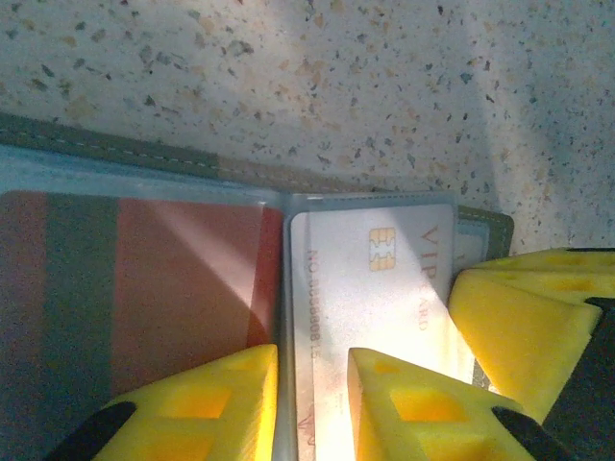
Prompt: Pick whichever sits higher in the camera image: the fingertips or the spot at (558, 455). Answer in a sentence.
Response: In the camera image, the fingertips appear higher than the spot at (558, 455).

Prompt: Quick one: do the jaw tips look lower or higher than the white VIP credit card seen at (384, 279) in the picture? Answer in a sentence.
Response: In the picture, the jaw tips appear lower than the white VIP credit card seen at (384, 279).

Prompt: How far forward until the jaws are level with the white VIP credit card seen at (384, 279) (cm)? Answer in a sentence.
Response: That'd be 1.7 cm.

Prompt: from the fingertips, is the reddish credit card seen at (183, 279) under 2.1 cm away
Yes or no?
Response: No.

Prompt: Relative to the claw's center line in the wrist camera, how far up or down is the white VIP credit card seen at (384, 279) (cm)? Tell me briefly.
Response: 1.5 cm up in the tool frame.

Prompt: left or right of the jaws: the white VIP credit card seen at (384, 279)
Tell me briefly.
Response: Right, no doubt.

